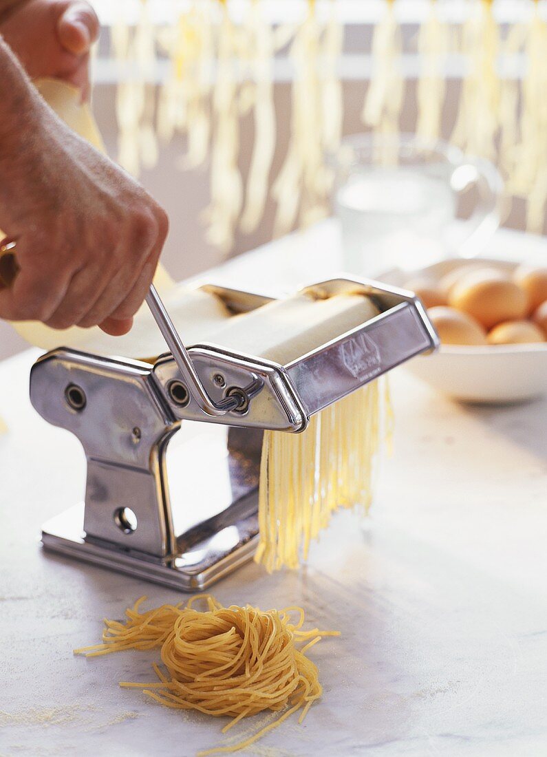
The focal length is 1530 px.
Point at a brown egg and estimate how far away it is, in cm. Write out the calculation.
Location: (488, 297)
Endpoints: (453, 289), (526, 305)
Span in the image = √((526 − 453)² + (305 − 289)²) = 75 px
Real span ≈ 6.0 cm
Distance = focal length × real span / span in the image = 1530 × 6.0 / 75 = 122.4 cm
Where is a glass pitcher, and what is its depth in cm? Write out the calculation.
Location: (411, 202)
Endpoints: (334, 199), (497, 205)
Span in the image = √((497 − 334)² + (205 − 199)²) = 163 px
Real span ≈ 15.5 cm
Distance = focal length × real span / span in the image = 1530 × 15.5 / 163 = 145.5 cm
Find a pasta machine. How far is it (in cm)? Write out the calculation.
Location: (227, 420)
Endpoints: (43, 535), (411, 296)
Span in the image = √((411 − 43)² + (535 − 296)²) = 439 px
Real span ≈ 26.5 cm
Distance = focal length × real span / span in the image = 1530 × 26.5 / 439 = 92.4 cm
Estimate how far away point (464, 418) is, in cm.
114.0
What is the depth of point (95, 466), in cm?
93.5
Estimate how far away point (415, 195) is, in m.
1.447
